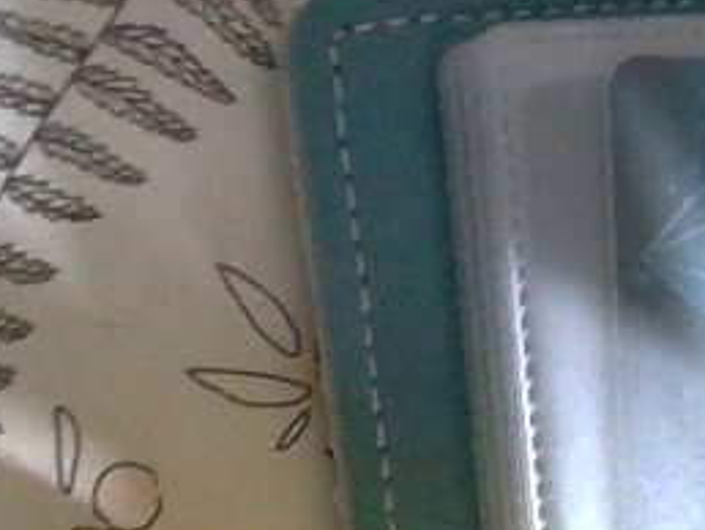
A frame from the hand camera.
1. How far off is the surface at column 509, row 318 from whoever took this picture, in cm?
9.3cm.
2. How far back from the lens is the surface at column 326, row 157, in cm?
9.3cm.
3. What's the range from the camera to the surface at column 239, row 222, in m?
0.093m.
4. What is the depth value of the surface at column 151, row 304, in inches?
3.5in.
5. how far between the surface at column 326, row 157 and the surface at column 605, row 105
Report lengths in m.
0.025m.
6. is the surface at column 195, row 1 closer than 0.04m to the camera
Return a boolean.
False
